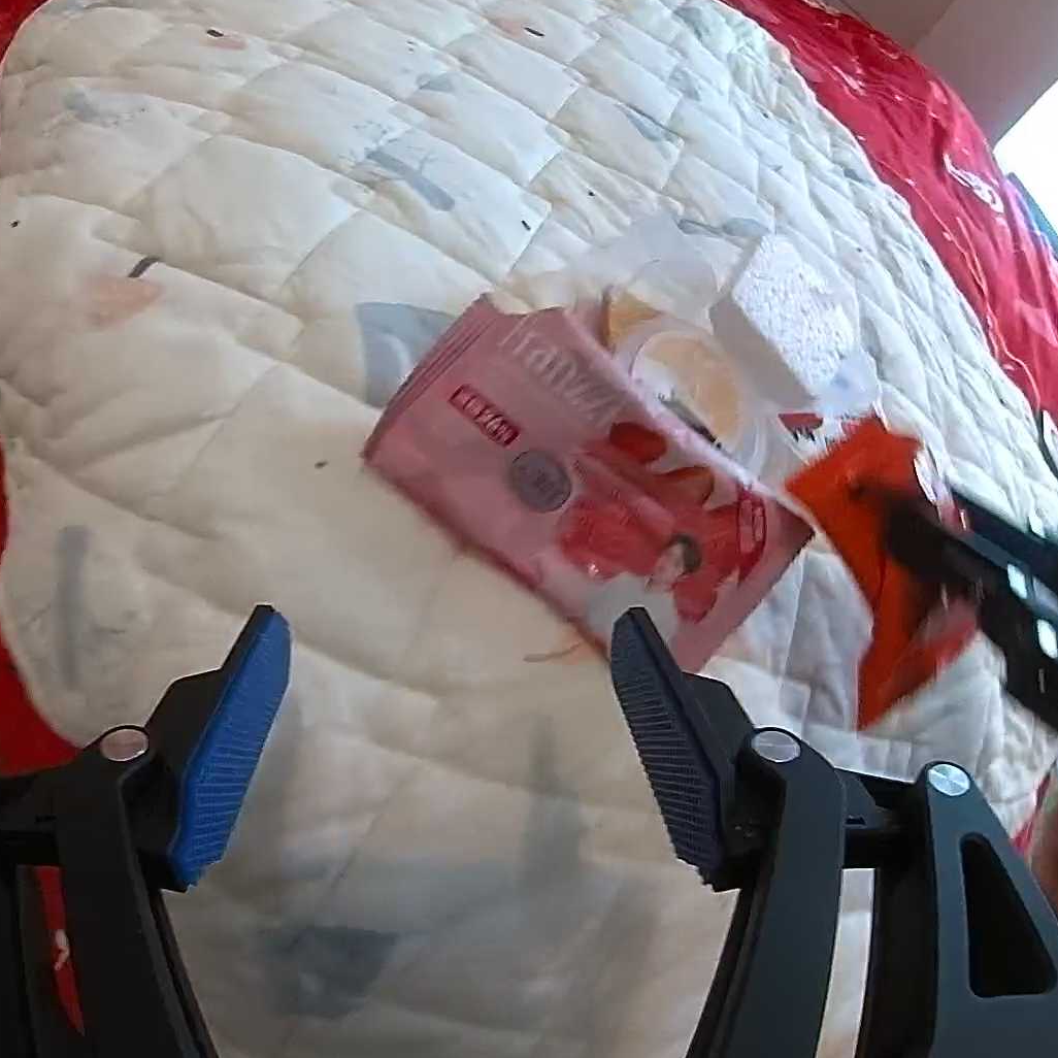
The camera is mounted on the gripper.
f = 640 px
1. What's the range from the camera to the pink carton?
18.0 cm.
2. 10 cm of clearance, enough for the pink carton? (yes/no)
Yes.
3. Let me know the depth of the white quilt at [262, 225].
21.0 cm.
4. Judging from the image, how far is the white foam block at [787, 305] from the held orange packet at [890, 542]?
10.4 cm.
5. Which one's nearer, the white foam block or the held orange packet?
The held orange packet.
